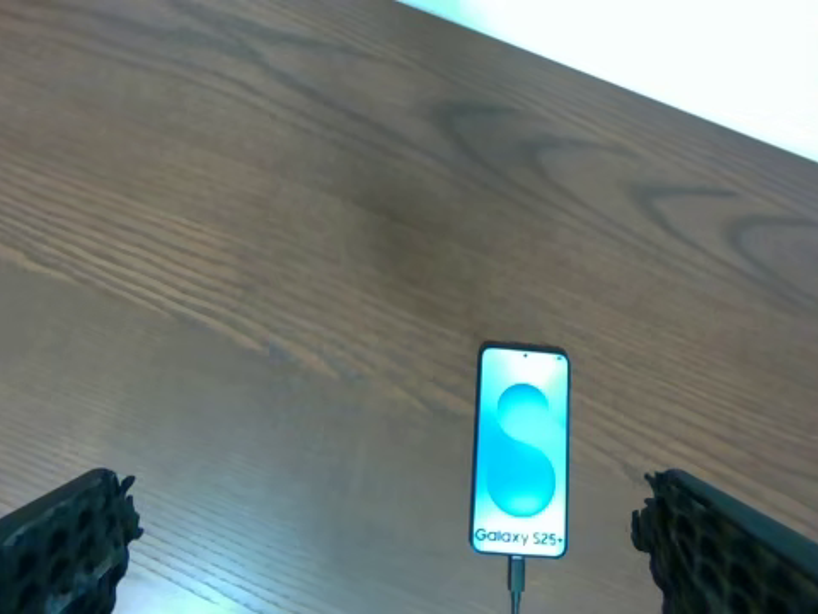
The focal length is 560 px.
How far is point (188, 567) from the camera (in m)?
0.398
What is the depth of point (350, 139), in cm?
48.4
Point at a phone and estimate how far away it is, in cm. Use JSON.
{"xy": [524, 372], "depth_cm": 44.6}
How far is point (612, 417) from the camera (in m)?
0.455
